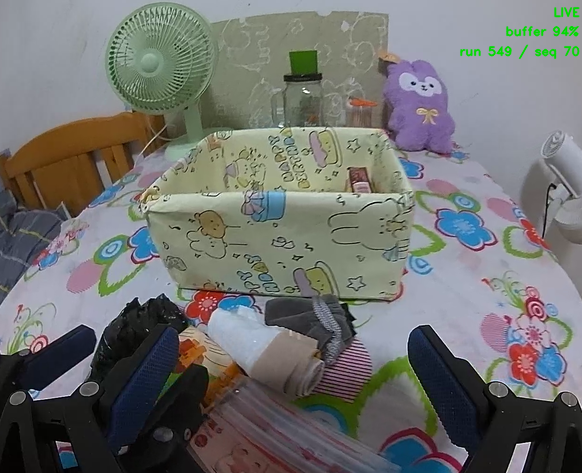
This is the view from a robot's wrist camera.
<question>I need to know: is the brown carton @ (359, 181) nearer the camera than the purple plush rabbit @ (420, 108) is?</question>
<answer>Yes</answer>
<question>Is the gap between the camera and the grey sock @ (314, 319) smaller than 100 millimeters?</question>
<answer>No</answer>
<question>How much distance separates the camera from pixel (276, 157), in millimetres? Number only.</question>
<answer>308</answer>
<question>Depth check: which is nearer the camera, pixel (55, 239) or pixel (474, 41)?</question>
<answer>pixel (55, 239)</answer>
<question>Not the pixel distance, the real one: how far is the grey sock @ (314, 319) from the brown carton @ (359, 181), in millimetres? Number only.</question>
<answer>145</answer>
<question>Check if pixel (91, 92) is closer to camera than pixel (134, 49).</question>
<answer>No</answer>
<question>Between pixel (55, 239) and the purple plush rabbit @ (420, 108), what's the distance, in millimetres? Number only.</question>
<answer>666</answer>
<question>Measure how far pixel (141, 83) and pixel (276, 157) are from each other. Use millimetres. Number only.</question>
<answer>312</answer>
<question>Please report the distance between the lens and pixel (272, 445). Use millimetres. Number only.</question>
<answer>119</answer>
